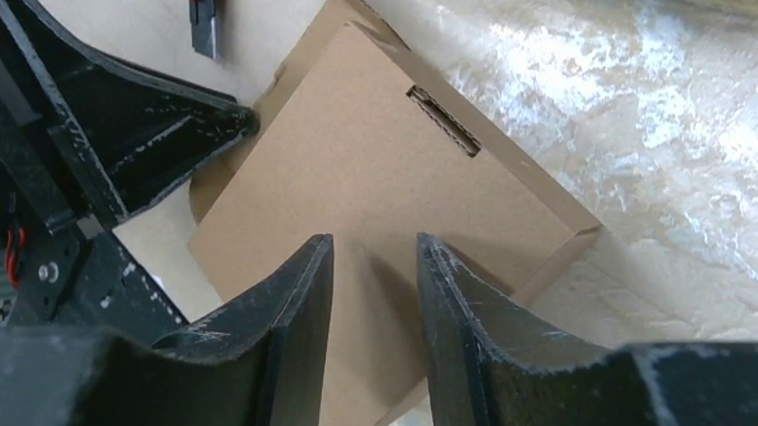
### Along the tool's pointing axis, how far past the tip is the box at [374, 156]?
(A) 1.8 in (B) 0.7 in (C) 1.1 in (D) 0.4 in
(C)

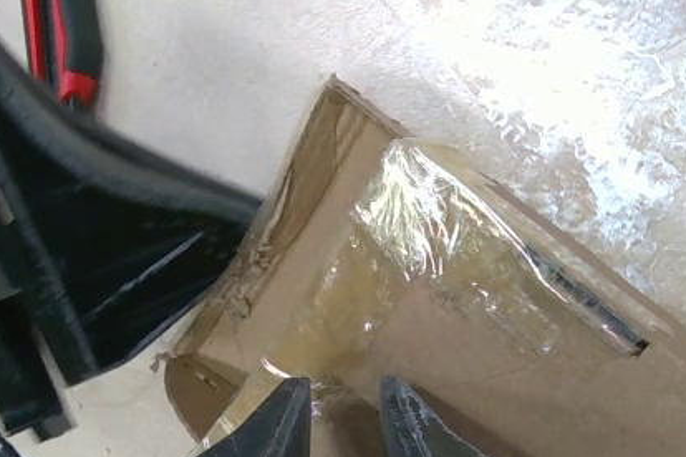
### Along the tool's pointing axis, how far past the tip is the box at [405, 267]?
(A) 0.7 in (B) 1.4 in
(A)

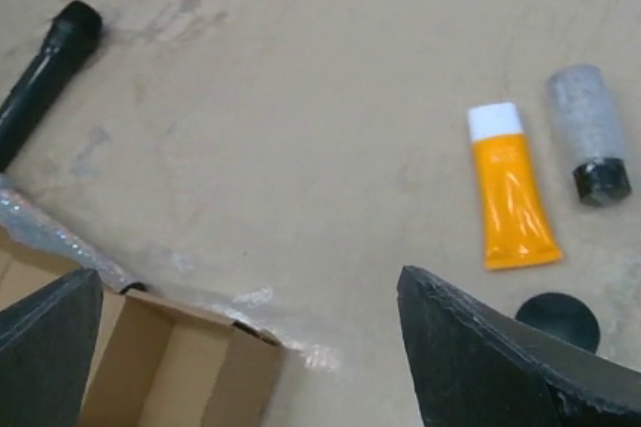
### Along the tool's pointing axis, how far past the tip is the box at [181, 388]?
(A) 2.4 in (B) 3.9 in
(B)

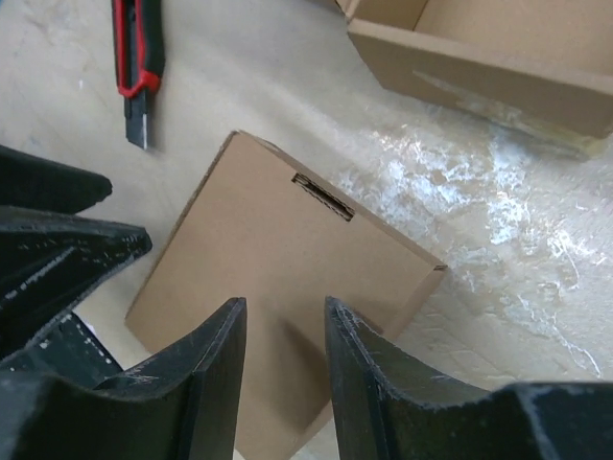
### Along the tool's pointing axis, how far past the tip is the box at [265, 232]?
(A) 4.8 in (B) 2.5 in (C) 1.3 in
(C)

